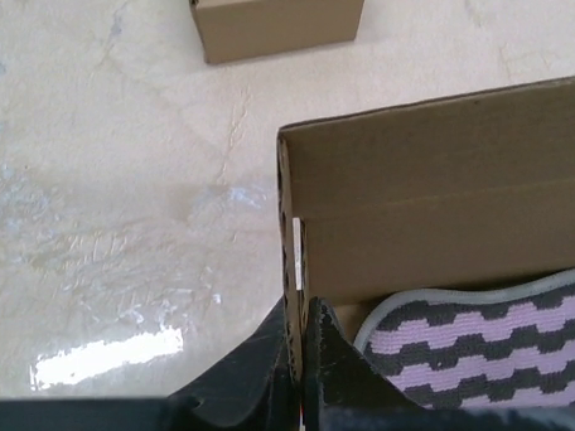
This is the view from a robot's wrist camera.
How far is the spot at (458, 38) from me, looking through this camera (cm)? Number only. 30.5
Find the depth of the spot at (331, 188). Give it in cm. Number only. 13.3
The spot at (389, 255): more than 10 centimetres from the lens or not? yes
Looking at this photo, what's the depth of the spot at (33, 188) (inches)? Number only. 10.9
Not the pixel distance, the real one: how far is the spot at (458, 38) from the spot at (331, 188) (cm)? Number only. 22.3
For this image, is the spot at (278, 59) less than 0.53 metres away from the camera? yes
